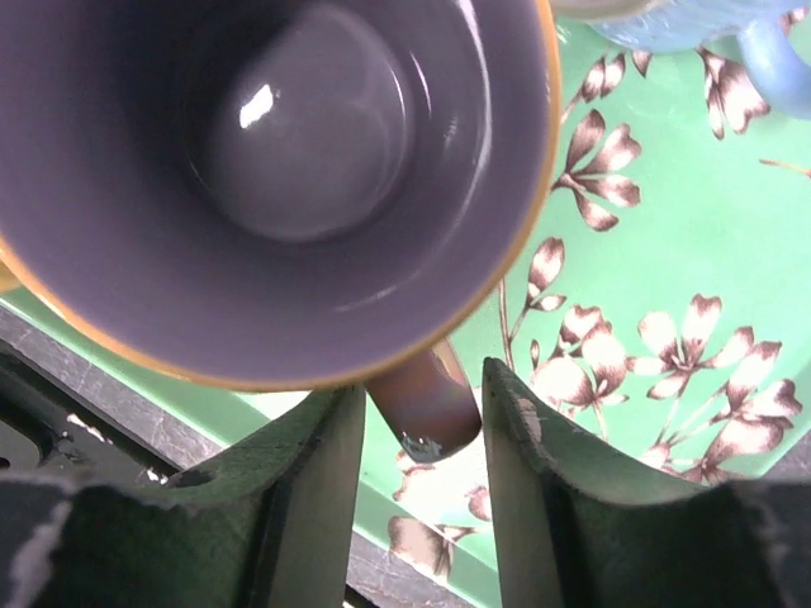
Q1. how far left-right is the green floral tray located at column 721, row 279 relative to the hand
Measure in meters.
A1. right by 0.129 m

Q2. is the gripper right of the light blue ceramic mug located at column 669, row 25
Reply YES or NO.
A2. NO

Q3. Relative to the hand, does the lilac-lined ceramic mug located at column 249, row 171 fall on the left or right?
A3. left

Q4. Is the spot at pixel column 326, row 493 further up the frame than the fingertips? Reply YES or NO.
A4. NO

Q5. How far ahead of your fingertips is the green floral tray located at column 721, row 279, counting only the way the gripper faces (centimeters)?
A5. 7.7 cm

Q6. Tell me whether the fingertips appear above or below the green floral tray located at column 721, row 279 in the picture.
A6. below

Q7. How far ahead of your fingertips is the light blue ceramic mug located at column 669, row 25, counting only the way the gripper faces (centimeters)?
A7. 9.2 cm

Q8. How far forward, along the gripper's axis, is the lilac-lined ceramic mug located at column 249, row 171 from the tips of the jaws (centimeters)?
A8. 1.9 cm

